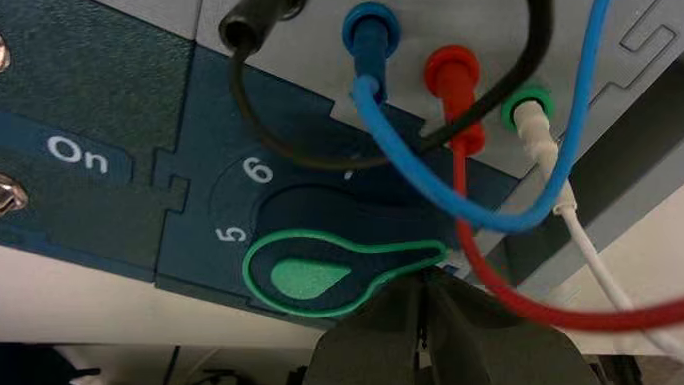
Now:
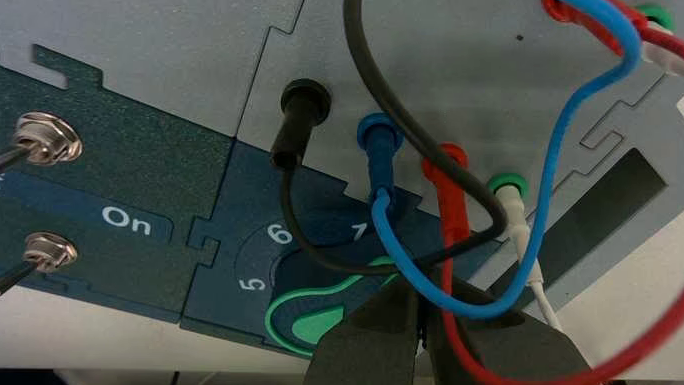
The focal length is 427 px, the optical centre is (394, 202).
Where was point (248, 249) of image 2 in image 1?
[223, 190]
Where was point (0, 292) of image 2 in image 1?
out of view
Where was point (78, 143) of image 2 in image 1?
[3, 49]
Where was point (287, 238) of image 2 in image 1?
[267, 175]
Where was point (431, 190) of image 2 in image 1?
[436, 106]
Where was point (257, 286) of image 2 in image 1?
[237, 236]
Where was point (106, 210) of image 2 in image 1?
[52, 141]
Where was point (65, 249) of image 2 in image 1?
[12, 191]
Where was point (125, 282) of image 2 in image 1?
[87, 232]
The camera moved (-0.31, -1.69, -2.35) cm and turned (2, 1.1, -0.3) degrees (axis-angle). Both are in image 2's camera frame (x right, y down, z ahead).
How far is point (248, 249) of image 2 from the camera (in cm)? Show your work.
Match in image 1: (223, 190)
Lens distortion: small
With the camera's turn undone = (223, 190) rotated by (-2, -1.1, 0.3) degrees = (214, 204)
Parallax in y = 204 − 249 = -45 px
Pixels from centre = 204 − 202 = 2 px
Depth = (focal length × move down − pixels from centre × move ahead) / parallax = (427 × (-1.69) − 2 × (-2.35)) / (-45) = (-721.63 − (-4.7)) / (-45) = -716.93 / (-45) = 15.9 cm
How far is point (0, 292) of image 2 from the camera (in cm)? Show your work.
Match in image 1: out of view, so can't triangulate
Depth ≈ 13.8 cm
